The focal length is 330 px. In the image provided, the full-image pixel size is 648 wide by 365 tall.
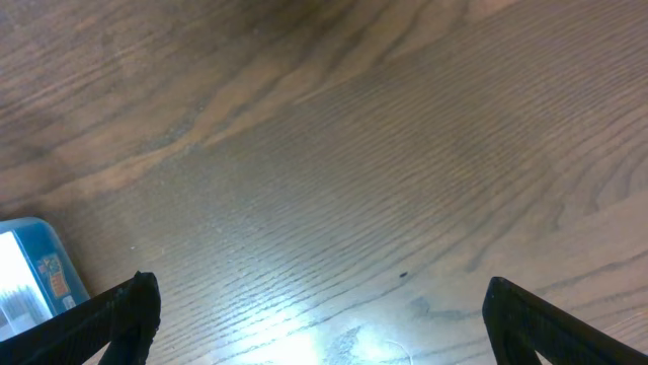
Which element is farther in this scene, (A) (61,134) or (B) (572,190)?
(B) (572,190)

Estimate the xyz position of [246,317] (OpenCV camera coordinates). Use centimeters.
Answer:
(-5.9, 10.8, 26.0)

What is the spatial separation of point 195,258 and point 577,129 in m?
0.32

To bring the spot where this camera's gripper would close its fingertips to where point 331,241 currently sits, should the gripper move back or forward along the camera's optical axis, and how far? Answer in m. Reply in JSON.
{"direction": "forward", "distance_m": 0.163}

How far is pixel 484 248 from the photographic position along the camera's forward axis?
26.3 centimetres

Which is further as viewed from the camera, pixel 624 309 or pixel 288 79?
pixel 624 309

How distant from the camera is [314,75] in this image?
0.25 m

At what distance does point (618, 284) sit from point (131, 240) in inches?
15.54

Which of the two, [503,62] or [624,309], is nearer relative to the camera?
[503,62]

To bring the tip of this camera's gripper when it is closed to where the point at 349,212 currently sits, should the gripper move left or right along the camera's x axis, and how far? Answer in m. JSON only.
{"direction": "right", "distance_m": 0.023}

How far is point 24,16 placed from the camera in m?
0.23

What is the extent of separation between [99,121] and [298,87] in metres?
0.15

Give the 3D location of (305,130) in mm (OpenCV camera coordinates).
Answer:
(-12, -38, 249)

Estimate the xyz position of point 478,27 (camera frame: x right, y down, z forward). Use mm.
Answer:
(120, -116, 248)

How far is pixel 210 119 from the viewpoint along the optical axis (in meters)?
0.24

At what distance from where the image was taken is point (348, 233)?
258mm

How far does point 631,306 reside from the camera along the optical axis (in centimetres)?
27.2

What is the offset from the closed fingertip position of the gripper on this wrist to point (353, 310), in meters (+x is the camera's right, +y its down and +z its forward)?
(0.027, 0.069, 0.168)

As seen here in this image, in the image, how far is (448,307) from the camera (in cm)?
26.6

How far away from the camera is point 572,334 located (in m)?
0.06

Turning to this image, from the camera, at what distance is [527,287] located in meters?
0.27

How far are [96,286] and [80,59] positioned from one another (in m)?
0.17

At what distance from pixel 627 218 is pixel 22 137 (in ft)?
1.56

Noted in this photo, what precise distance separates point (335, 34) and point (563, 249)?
250mm

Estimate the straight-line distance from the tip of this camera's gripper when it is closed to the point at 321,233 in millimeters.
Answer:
162
